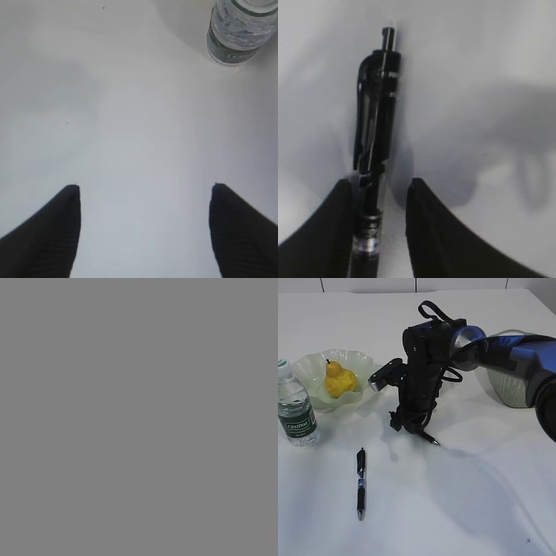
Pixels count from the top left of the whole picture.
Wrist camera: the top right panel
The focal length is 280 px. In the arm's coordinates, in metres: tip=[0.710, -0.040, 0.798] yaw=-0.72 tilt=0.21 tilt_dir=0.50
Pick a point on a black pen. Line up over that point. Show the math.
Black pen: at (376, 139)
Going straight down, the gripper lands at: (377, 187)
Error right in the picture: about -0.001 m
Error up in the picture: about 0.023 m
Picture right, in the arm's axes = (cos(yaw), sin(yaw)) = (cos(-0.72), sin(-0.72)) = (0.752, -0.659)
Picture up, in the arm's axes = (-sin(yaw), cos(yaw)) = (0.659, 0.752)
Move = error right * picture right + error up * picture up = -0.001 * (0.752, -0.659) + 0.023 * (0.659, 0.752) = (0.014, 0.018) m
Goal = tip + move = (0.710, -0.040) + (0.014, 0.018) = (0.724, -0.022) m
Distance to move = sqrt(0.014^2 + 0.018^2) = 0.023 m
Lined up before moving (within 0.02 m)? 0.023 >= 0.02, so no
